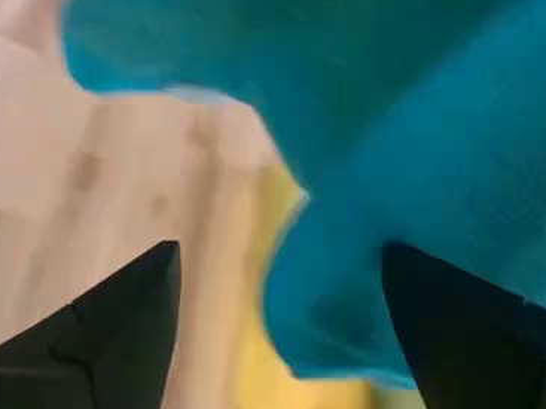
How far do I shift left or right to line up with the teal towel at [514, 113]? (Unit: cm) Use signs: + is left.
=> -4.2
